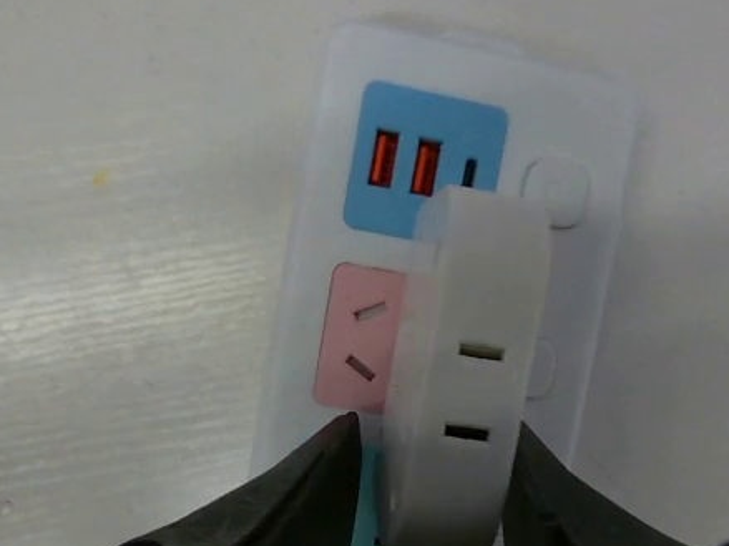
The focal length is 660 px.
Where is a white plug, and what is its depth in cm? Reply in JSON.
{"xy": [474, 307], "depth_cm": 11.2}
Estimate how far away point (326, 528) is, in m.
0.113
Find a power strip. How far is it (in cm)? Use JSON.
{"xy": [425, 108], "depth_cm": 15.8}
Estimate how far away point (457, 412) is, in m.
0.116
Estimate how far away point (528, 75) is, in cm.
17.1
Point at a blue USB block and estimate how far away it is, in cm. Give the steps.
Pixel: (422, 141)
Endpoints: (354, 152), (497, 179)
Span in pixels = √((497 − 354)² + (179 − 152)²) = 146 px
Actual span ≈ 3.5 cm
Distance from the camera = focal length × actual span / span in pixels = 660 × 3.5 / 146 = 15.8 cm
